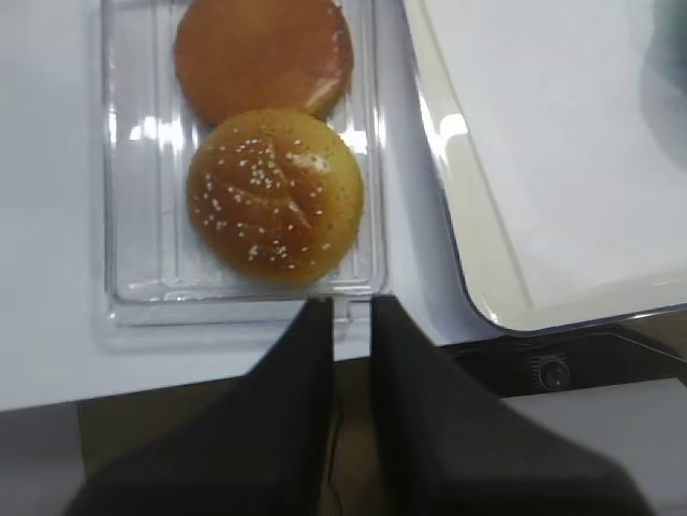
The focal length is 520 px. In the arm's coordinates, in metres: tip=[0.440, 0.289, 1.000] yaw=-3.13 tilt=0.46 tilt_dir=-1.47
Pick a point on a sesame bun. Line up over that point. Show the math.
Sesame bun: at (275, 194)
Spot straight below the gripper: (358, 308)
Offset right in the image ~ -0.038 m
Offset up in the image ~ 0.057 m
Image right, in the arm's axes = (cos(yaw), sin(yaw)) = (cos(-3.13), sin(-3.13)) = (-1.000, -0.012)
Image up, in the arm's axes = (-sin(yaw), cos(yaw)) = (0.012, -1.000)
Move = offset right * image right + offset up * image up = -0.038 * (-1.000, -0.012) + 0.057 * (0.012, -1.000) = (0.039, -0.057) m
Target = tip + move = (0.440, 0.289) + (0.039, -0.057) = (0.479, 0.232) m
Length of the move = sqrt(0.039**2 + (-0.057)**2) = 0.069 m
Already lined up (within 0.02 m)? 0.069 >= 0.02, so no
